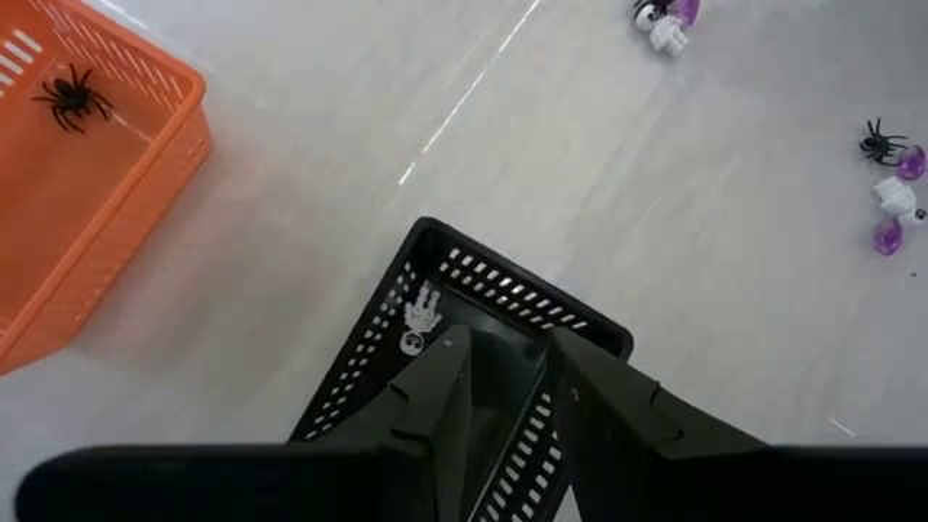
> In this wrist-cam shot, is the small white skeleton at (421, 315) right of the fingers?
no
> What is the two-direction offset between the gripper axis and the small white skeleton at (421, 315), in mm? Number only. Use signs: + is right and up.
(-34, -50)
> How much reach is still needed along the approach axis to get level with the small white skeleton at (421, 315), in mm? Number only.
119
